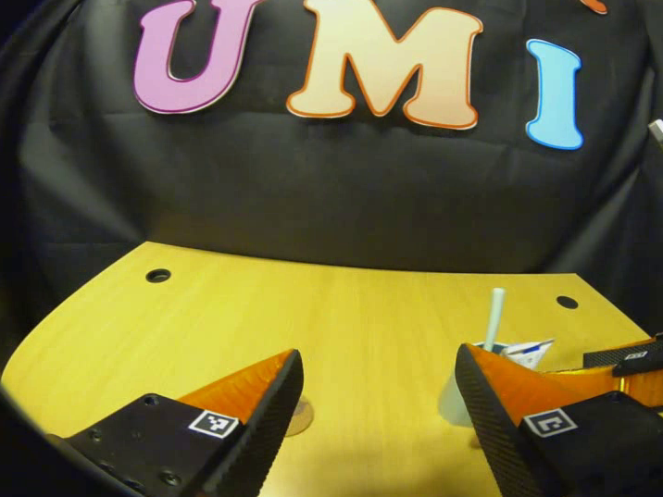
* **the point at (333,354)-the point at (601,154) closer to camera:** the point at (333,354)
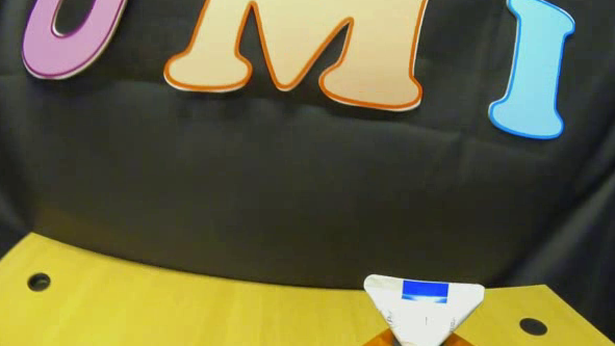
* **the toothpaste at (423,308)-the yellow wooden desktop at (176,329) closer to camera:** the toothpaste
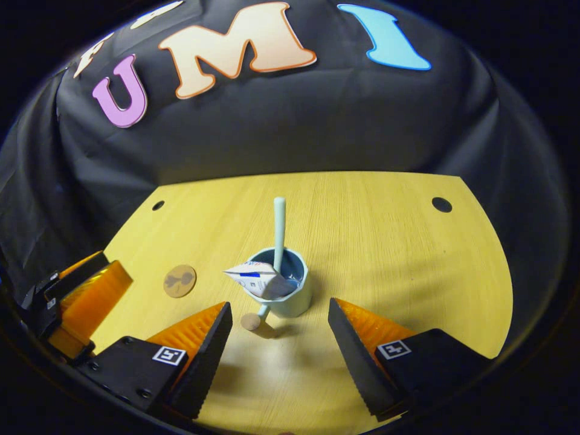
* **the cup at (290,302)-the desk at (374,241) closer to camera:** the cup
